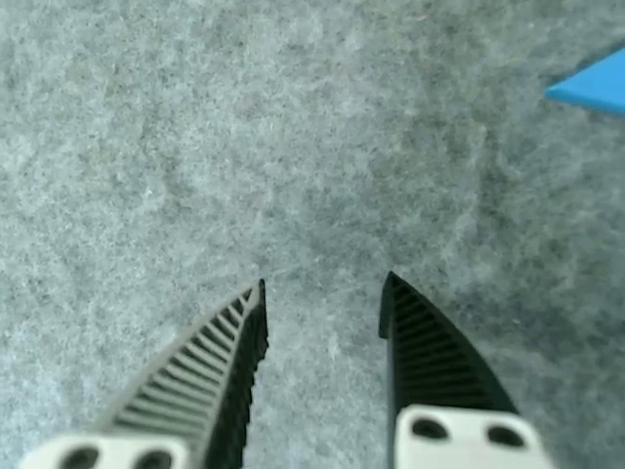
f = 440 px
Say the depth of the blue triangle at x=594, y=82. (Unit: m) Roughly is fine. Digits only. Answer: 0.11
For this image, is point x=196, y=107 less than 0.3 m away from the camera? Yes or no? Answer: yes
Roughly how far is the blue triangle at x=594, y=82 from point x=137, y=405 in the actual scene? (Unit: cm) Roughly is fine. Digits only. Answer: 13
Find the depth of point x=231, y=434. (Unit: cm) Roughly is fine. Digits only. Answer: 9
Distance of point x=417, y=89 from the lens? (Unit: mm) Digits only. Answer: 132
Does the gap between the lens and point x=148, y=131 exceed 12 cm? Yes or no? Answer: yes
